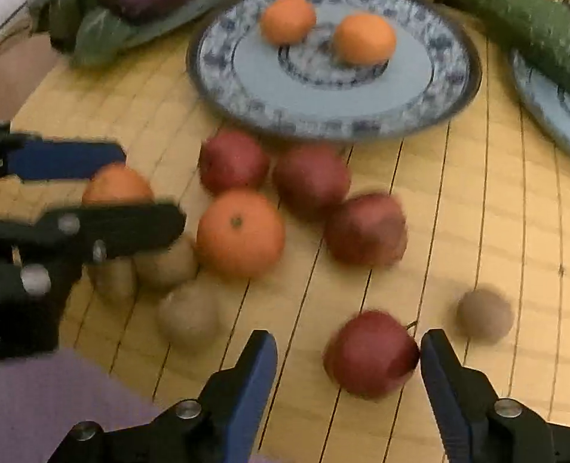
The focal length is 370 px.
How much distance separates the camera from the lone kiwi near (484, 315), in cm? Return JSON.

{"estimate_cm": 12.0}

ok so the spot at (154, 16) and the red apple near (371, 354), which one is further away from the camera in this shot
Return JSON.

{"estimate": "spot at (154, 16)"}

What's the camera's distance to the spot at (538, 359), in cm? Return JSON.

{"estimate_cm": 12.6}

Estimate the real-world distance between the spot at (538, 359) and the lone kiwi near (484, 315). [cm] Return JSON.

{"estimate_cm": 4.3}

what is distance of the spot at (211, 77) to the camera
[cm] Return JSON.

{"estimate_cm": 19.1}

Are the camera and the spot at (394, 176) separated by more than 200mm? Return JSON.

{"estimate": false}

